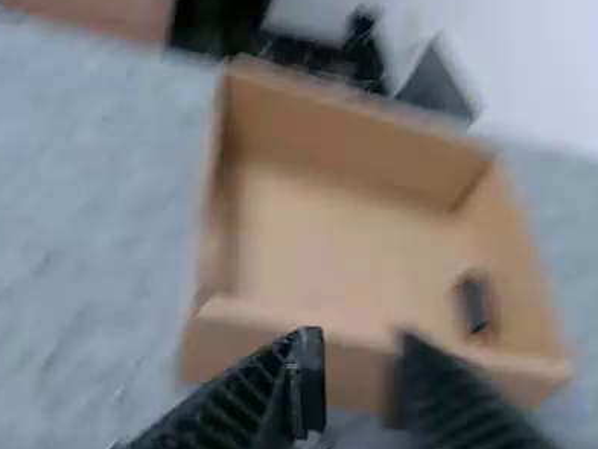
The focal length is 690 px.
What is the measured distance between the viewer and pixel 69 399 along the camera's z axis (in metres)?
0.310

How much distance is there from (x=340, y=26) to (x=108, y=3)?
27.26 inches

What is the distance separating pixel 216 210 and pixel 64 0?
0.700 m

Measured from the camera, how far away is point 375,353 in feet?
1.038

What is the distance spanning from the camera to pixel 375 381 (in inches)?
12.92

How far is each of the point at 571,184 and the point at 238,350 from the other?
0.335m

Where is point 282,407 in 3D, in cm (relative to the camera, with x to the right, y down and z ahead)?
(-0.3, 2.9, 11.0)

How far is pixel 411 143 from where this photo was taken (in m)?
0.452

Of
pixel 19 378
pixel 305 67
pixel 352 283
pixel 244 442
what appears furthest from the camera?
pixel 305 67

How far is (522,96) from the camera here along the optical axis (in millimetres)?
1009

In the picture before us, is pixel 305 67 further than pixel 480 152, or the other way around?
pixel 305 67

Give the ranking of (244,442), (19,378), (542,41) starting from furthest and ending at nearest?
(542,41)
(19,378)
(244,442)

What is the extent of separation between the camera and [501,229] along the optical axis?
0.435m

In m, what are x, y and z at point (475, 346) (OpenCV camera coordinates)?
(0.102, 0.070, 0.392)

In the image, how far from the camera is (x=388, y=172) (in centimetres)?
46.6

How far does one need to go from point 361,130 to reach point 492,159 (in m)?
0.094

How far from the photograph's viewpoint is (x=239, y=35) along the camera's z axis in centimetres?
150.0

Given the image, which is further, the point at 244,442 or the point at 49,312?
the point at 49,312

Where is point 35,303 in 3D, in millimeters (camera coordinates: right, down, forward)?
(-124, 37, 339)

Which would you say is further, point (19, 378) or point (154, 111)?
point (154, 111)

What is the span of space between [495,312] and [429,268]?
4.8cm

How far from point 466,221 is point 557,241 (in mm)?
73

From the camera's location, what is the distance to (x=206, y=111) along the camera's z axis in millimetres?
462
